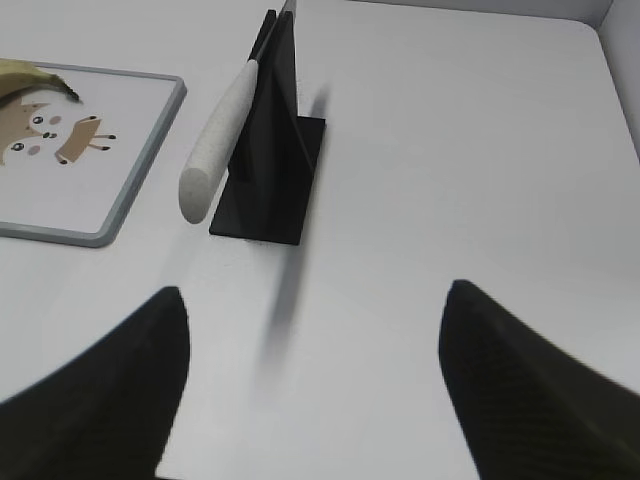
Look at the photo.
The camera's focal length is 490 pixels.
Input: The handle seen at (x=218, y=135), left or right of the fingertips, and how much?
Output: Left 0.055 meters.
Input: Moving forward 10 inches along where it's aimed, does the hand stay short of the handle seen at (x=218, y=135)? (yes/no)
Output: No.
